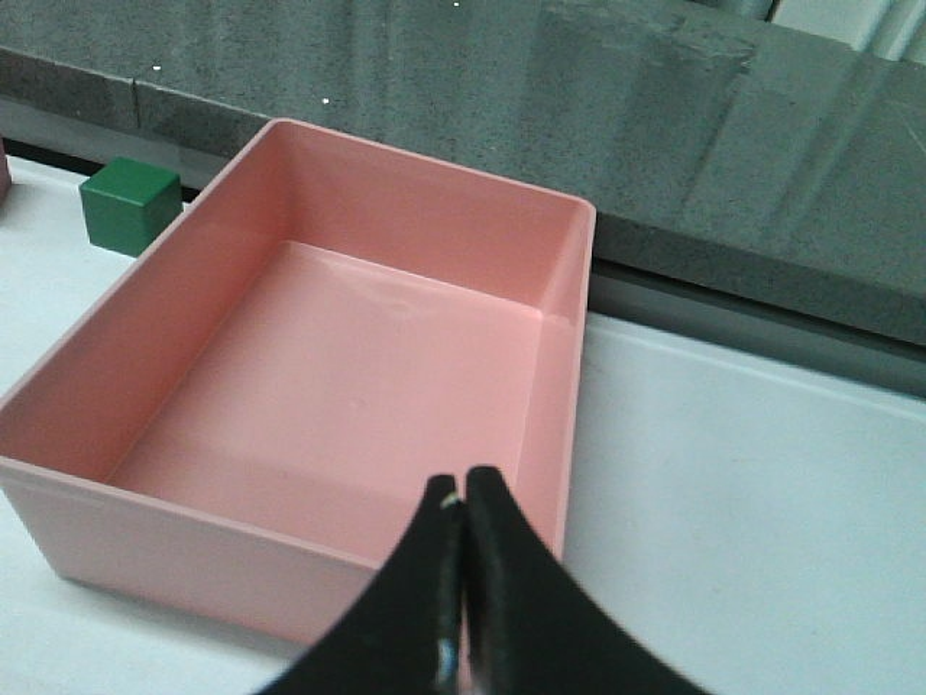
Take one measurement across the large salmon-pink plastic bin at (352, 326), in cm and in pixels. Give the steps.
Actual span ≈ 23.8 cm
Opposite edges: (80, 322), (570, 455)
Span in the image = √((570 − 80)² + (455 − 322)²) = 508 px
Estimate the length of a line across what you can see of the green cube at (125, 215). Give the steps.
Actual span ≈ 6.5 cm
Opposite edges: (116, 249), (140, 163)
Span in the image = √((140 − 116)² + (249 − 163)²) = 89 px
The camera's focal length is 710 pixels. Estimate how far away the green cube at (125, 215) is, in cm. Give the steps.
Distance from the camera = focal length × actual span / span in the image = 710 × 6.5 / 89 = 51.9 cm
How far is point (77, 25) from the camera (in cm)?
56.3
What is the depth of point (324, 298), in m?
0.524
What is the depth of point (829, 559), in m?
0.444
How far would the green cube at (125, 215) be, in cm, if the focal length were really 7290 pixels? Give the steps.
Distance from the camera = focal length × actual span / span in the image = 7290 × 6.5 / 89 = 532.4 cm
